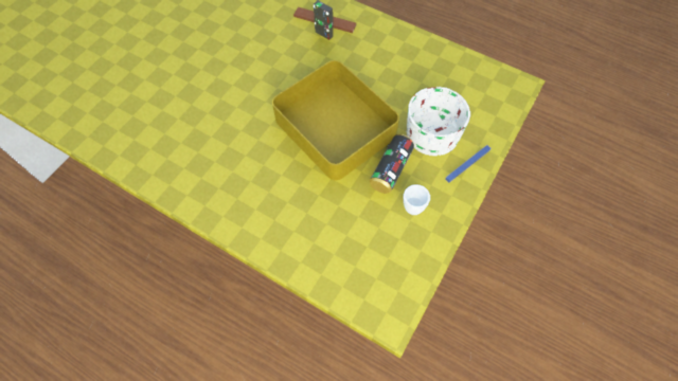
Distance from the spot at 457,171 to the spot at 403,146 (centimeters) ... 13.6
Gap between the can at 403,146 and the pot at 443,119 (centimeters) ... 0.8
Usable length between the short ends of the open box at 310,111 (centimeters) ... 23.0
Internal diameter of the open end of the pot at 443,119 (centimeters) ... 12.8
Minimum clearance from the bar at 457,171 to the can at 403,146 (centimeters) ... 9.3
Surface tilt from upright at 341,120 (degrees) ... 90
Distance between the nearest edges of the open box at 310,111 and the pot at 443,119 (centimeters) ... 2.0
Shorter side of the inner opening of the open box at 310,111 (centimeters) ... 19.7
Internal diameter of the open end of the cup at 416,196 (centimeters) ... 4.9
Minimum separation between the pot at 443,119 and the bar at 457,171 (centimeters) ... 4.5
